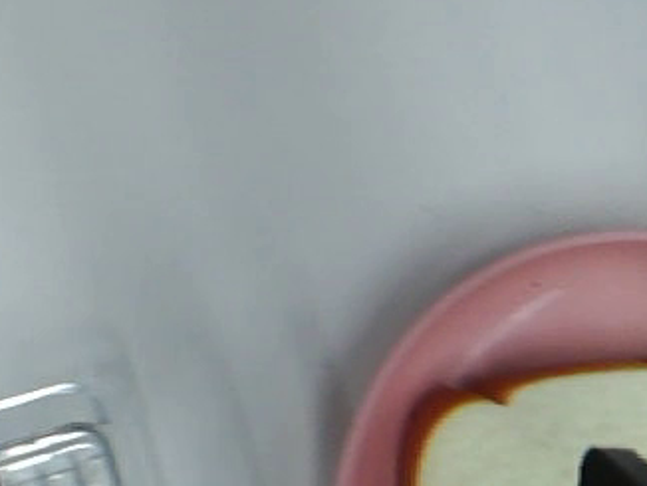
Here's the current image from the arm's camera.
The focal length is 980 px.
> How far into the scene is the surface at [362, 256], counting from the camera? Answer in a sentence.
I'd estimate 341 mm.
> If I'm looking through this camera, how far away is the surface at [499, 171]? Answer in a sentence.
The depth is 353 mm.
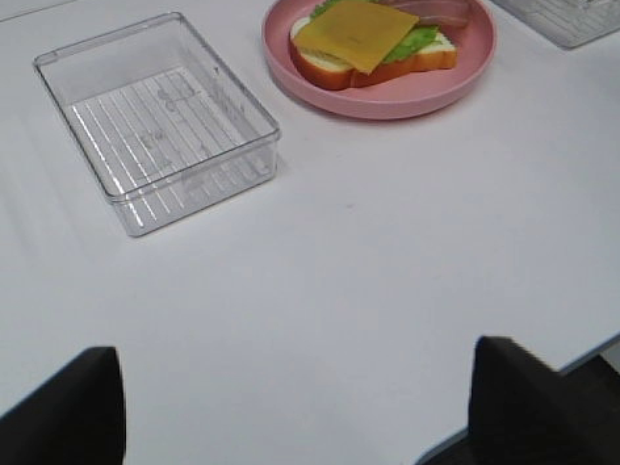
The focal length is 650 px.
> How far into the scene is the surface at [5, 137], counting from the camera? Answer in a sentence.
I'd estimate 537 mm.
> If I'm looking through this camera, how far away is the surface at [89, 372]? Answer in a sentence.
The depth is 104 mm.
